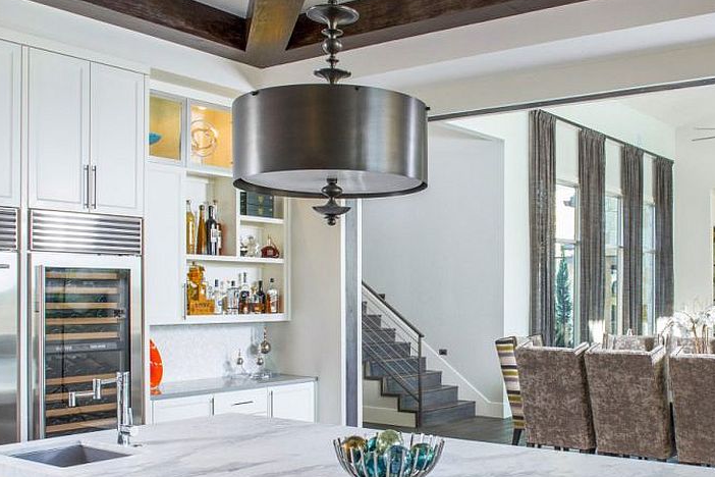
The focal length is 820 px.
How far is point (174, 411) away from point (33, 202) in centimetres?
146

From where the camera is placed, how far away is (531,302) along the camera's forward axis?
30.0 ft

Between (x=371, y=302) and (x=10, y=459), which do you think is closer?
(x=10, y=459)

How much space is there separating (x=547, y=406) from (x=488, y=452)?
3.05m

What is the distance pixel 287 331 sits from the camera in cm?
615

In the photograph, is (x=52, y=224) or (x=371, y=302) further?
(x=371, y=302)

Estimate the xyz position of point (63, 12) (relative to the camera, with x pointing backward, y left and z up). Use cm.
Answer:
(-458, 155, 119)

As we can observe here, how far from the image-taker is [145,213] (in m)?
4.90

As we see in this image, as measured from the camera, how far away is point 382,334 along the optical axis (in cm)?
893

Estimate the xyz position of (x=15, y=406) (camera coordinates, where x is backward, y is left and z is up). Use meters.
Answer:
(-4.16, 1.69, -0.84)

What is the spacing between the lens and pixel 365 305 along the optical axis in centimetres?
916

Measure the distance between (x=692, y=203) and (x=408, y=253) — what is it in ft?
17.4

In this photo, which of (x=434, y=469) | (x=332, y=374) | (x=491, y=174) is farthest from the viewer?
(x=491, y=174)

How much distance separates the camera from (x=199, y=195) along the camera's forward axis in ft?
18.5

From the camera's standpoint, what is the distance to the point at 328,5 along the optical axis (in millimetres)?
2153

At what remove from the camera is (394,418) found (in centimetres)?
849

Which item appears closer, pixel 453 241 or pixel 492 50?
pixel 492 50

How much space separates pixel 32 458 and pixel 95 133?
2.15 metres

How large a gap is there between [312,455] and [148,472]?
539 mm

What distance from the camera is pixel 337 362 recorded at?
5846mm

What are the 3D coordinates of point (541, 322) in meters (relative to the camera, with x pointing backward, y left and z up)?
(-9.02, -2.05, -0.93)

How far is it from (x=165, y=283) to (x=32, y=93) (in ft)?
4.44

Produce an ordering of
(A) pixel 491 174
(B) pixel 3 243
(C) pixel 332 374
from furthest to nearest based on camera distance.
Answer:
(A) pixel 491 174
(C) pixel 332 374
(B) pixel 3 243
